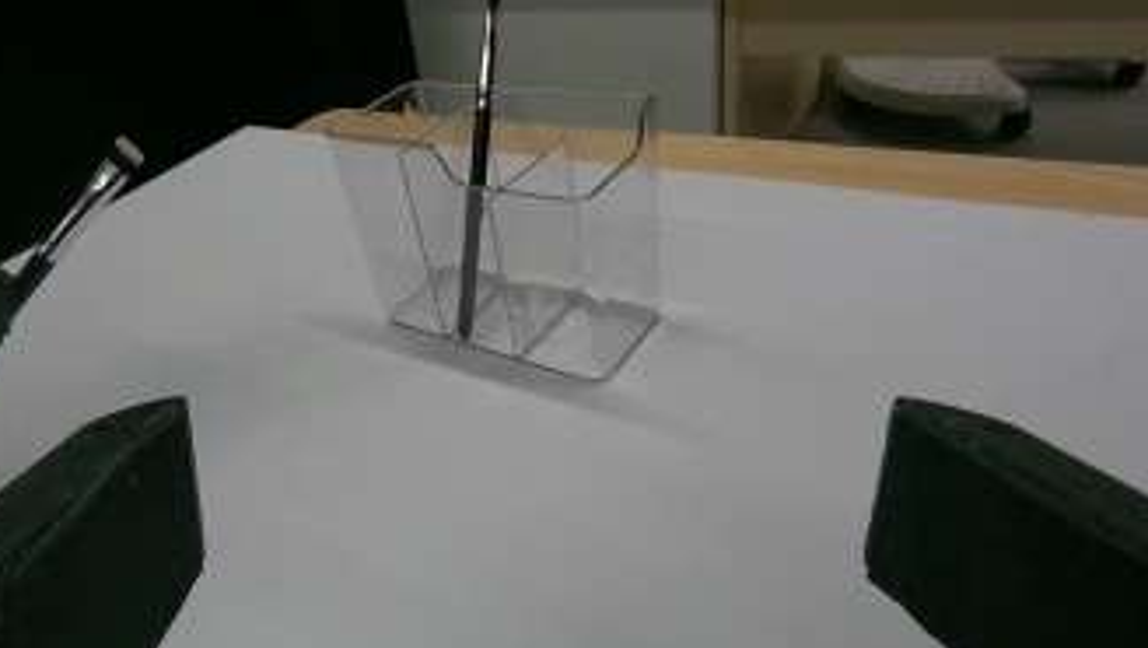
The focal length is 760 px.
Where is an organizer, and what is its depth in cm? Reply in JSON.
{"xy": [565, 306], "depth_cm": 30.2}
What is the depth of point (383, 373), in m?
0.36
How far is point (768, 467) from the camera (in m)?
0.27
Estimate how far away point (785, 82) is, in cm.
167.7
